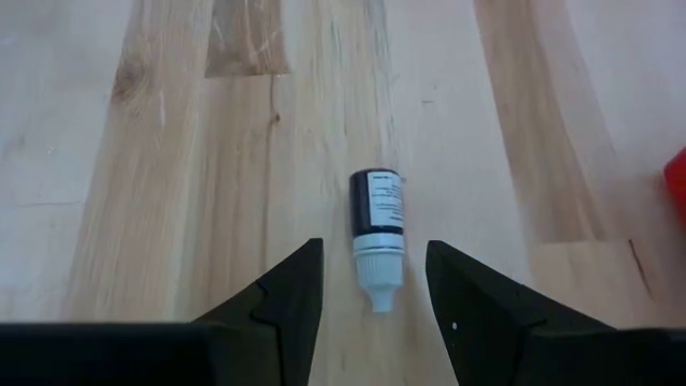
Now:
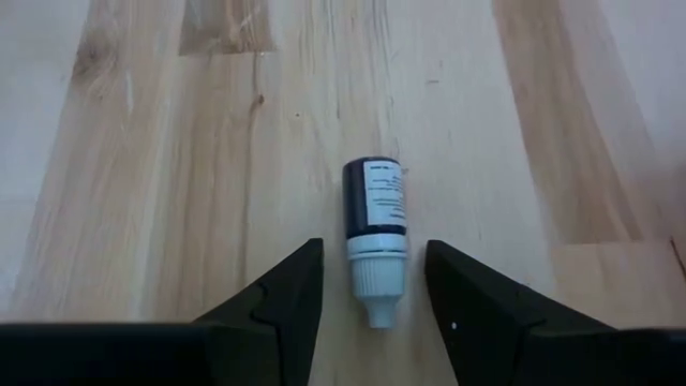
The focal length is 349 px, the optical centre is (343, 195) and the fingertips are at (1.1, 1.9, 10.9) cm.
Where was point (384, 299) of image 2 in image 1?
[385, 288]
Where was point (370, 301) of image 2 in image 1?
[373, 289]
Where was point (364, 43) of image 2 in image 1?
[368, 68]
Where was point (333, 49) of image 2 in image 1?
[341, 73]
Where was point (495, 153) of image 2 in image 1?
[481, 164]
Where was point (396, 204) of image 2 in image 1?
[394, 208]
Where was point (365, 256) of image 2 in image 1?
[369, 252]
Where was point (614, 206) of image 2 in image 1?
[583, 210]
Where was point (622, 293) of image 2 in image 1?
[588, 286]
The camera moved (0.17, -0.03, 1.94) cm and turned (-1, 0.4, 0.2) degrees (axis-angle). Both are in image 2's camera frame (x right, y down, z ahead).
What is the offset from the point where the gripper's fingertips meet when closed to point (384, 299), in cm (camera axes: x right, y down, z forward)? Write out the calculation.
Match in image 1: (385, 288)
Lens distortion: small
Corrected for the turn = (385, 288) rotated by (1, -0.4, -0.2) degrees = (383, 281)
Disparity in y = 281 − 299 = -18 px
Pixels from centre = 281 − 195 = 86 px
Depth = (focal length × move down − pixels from centre × move ahead) ÷ disparity = (349 × (-0.03) − 86 × 1.94) ÷ (-18) = (-10.47 − 166.84) ÷ (-18) = -177.31 ÷ (-18) = 9.9 cm
Right of the camera = (x − centre x) × depth ÷ focal length = (384 − 343) × 9.9 ÷ 349 = 1.2 cm
Down from the camera = (y − centre y) × depth ÷ focal length = (299 − 195) × 9.9 ÷ 349 = 3.0 cm
Offset = (right, down, depth) − fingertips = (1.2, 3.0, 9.9) − (1.1, 1.9, 10.9) = (0.1, 1.1, -1.0) cm
Would closing now pinch that exact spot? yes
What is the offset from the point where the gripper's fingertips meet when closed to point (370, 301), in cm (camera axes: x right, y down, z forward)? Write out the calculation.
Match in image 1: (373, 289)
Lens distortion: small
Corrected for the turn = (373, 289) rotated by (1, -0.4, -0.2) degrees = (371, 282)
Disparity in y = 282 − 301 = -19 px
Pixels from centre = 282 − 195 = 87 px
Depth = (focal length × move down − pixels from centre × move ahead) ÷ disparity = (349 × (-0.03) − 87 × 1.94) ÷ (-19) = (-10.47 − 168.78) ÷ (-19) = -179.25 ÷ (-19) = 9.4 cm
Right of the camera = (x − centre x) × depth ÷ focal length = (370 − 343) × 9.4 ÷ 349 = 0.7 cm
Down from the camera = (y − centre y) × depth ÷ focal length = (301 − 195) × 9.4 ÷ 349 = 2.9 cm
Offset = (right, down, depth) − fingertips = (0.7, 2.9, 9.4) − (1.1, 1.9, 10.9) = (-0.4, 1.0, -1.5) cm
Would closing now pinch that exact spot? yes
